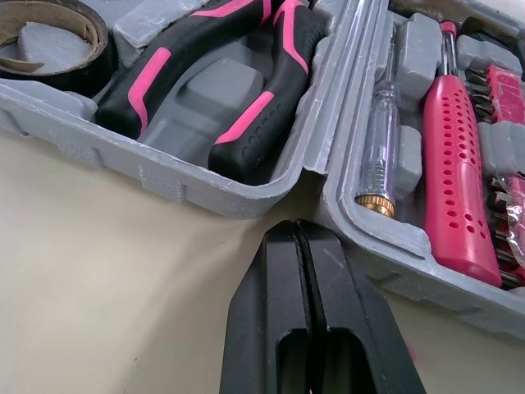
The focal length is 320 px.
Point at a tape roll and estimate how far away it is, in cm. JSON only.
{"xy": [93, 71], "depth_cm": 9.6}
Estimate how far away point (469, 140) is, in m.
0.115
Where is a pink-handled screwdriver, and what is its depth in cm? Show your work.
Position in the image: (455, 164)
Edges: (423, 162), (480, 153)
Size in the image = √((480 − 423)² + (162 − 153)²) = 58 px
Actual size ≈ 2.1 cm
Distance from the camera = focal length × actual size / size in the image = 320 × 2.1 / 58 = 11.6 cm
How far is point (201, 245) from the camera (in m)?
0.091
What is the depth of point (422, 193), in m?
0.114
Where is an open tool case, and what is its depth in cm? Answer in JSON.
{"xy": [164, 174], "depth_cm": 8.2}
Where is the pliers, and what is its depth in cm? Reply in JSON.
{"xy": [246, 119], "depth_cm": 9.2}
